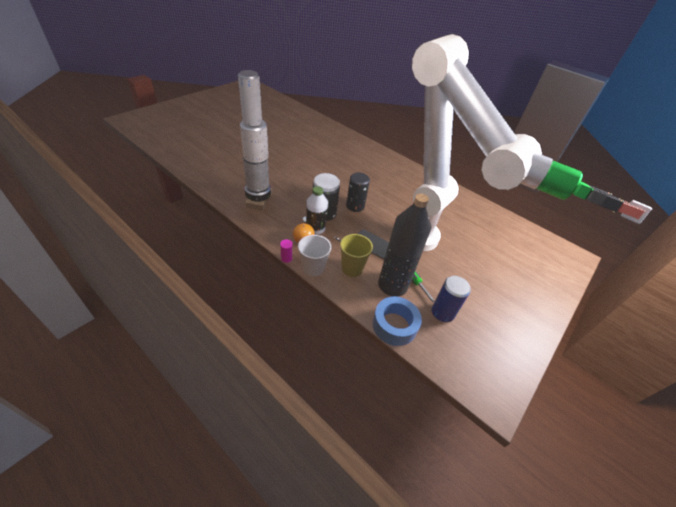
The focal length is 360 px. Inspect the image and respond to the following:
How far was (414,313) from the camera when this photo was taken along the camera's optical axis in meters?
0.895

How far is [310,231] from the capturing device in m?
1.059

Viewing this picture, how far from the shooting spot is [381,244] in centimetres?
111.2

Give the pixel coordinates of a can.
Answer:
(250, 97)

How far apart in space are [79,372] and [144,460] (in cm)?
51.1

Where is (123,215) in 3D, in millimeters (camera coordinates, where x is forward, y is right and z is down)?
(2219, -1336, -240)

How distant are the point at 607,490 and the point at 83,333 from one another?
2.350 metres

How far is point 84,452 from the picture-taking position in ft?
4.389

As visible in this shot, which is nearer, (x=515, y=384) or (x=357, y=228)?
(x=515, y=384)

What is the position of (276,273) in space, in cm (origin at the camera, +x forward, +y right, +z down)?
(201.6, -34.7, 11.3)

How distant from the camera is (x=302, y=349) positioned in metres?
1.711

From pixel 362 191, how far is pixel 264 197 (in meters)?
0.320

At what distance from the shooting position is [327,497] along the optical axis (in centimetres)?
48.4

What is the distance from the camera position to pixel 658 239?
160.9 centimetres

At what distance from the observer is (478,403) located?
2.632ft

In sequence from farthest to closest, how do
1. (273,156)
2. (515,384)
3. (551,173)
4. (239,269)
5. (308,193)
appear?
(239,269)
(273,156)
(308,193)
(515,384)
(551,173)

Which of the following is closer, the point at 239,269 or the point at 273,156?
the point at 273,156

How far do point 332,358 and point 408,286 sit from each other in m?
0.850
